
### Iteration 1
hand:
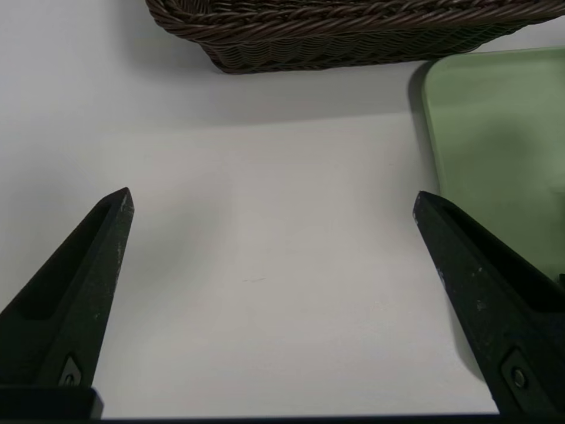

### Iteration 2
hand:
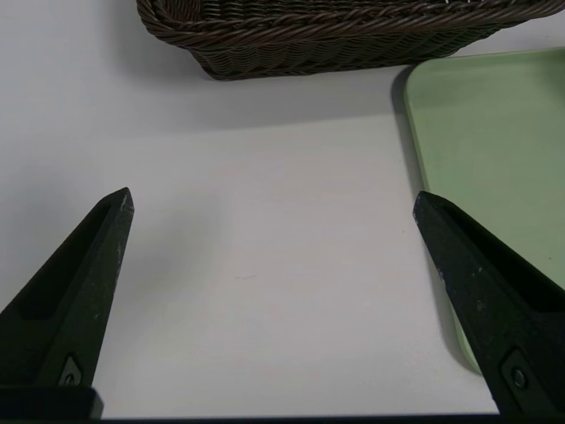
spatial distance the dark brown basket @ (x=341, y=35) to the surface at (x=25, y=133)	281mm
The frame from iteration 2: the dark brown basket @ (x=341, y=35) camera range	254mm
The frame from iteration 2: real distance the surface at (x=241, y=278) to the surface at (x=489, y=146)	239mm
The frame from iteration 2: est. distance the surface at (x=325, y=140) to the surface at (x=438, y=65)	124mm
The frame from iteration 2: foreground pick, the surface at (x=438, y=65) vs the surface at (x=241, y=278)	the surface at (x=241, y=278)
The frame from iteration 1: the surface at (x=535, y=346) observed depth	78mm
